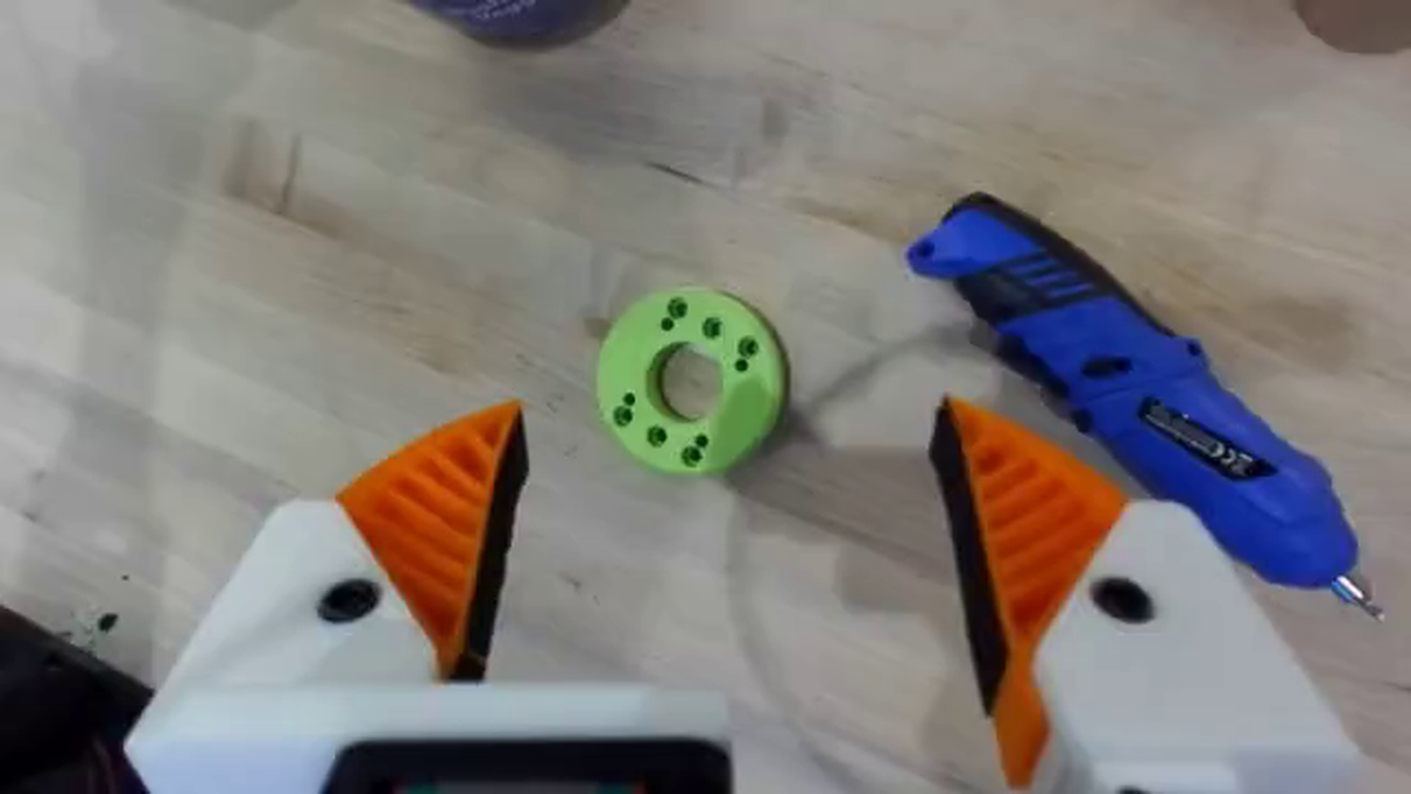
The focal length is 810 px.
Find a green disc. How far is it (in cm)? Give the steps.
Location: (677, 318)
Edges: (598, 381), (785, 381)
Size in pixels = 785 - 598 = 187 px
Real size: about 8.9 cm
Depth = focal length * real size / size in pixels = 810 * 8.9 / 187 = 38.6 cm
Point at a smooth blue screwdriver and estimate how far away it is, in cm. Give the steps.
Location: (1118, 367)
Edges: (948, 213), (1371, 594)
Size in pixels = sqrt((1371 - 948)^2 + (594 - 213)^2) = 569 px
Real size: about 23.0 cm
Depth = focal length * real size / size in pixels = 810 * 23.0 / 569 = 32.7 cm
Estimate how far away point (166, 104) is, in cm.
46.6
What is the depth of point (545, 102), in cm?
41.2
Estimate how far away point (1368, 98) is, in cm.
32.9
